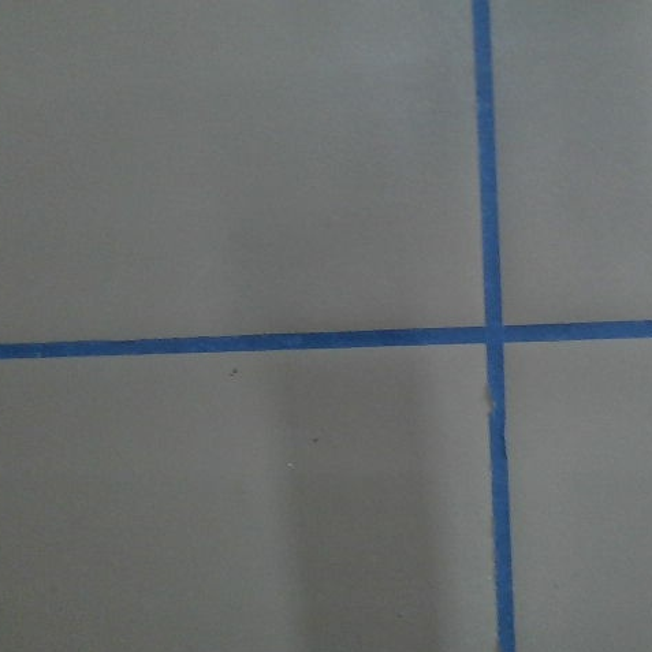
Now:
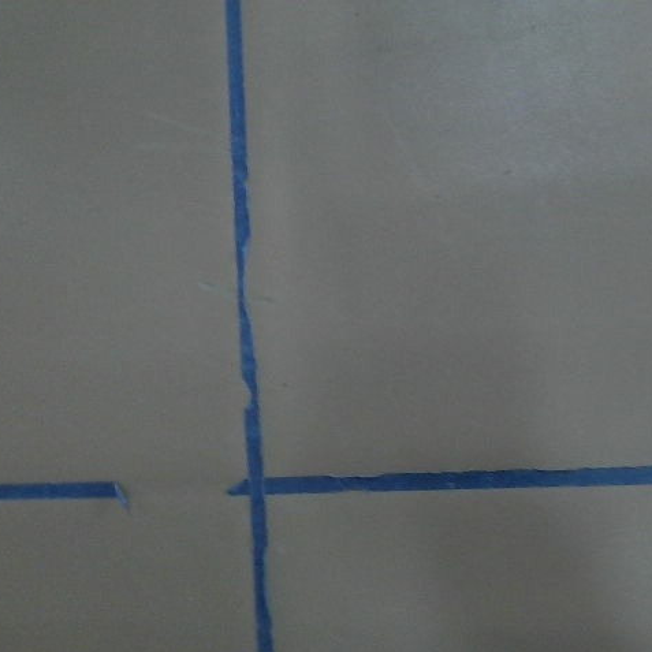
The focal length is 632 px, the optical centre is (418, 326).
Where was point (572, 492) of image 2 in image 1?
[139, 361]
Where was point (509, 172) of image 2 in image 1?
[94, 82]
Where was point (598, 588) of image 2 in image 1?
[157, 441]
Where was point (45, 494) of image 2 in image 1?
out of view
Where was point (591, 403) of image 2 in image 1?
[155, 285]
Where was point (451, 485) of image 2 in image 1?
[44, 355]
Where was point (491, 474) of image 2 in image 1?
[76, 346]
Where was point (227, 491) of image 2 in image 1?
out of view
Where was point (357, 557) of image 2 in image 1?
out of view
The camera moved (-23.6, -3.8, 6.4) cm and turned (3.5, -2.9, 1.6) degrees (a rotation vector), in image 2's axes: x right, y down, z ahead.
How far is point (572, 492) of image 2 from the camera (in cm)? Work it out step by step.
In image 1: (139, 361)
Lens distortion: small
Corrected for the turn = (139, 361) rotated by (-3.5, 2.9, -1.6) degrees = (177, 406)
Disparity in x = 177 - 572 = -395 px
Pixels from centre = 177 - 418 = -241 px
Depth = (focal length * move right - pixels from centre * move ahead) / disparity = (632 * (-23.6) - (-241) * 6.4) / (-395) = (-14915.2 - (-1542.4)) / (-395) = -13372.8 / (-395) = 33.9 cm
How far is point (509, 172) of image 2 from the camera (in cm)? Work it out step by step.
In image 1: (94, 82)
Lens distortion: small
Corrected for the turn = (94, 82) rotated by (-3.5, 2.9, -1.6) degrees = (134, 139)
Disparity in x = 134 - 509 = -375 px
Pixels from centre = 134 - 418 = -284 px
Depth = (focal length * move right - pixels from centre * move ahead) / disparity = (632 * (-23.6) - (-284) * 6.4) / (-375) = (-14915.2 - (-1817.6)) / (-375) = -13097.6 / (-375) = 34.9 cm
